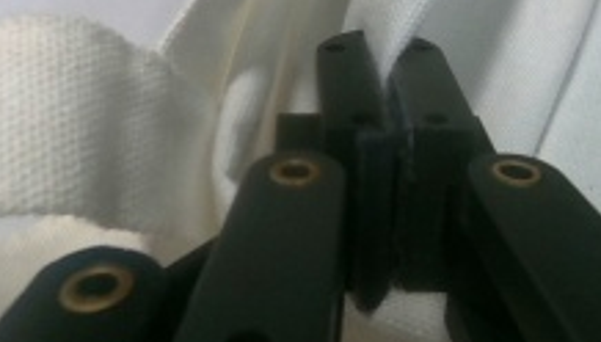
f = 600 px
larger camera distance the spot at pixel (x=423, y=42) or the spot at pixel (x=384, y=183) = The spot at pixel (x=423, y=42).
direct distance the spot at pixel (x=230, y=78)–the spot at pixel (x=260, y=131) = 12 mm.
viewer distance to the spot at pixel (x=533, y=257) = 63 mm.
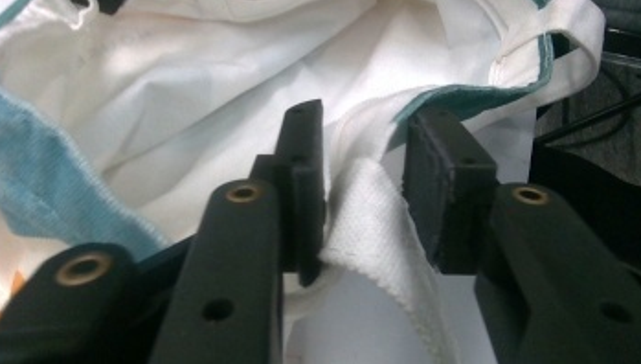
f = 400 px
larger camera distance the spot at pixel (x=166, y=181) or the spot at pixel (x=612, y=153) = The spot at pixel (x=612, y=153).
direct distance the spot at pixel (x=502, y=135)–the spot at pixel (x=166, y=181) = 207 mm.
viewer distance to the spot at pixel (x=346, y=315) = 205 mm.
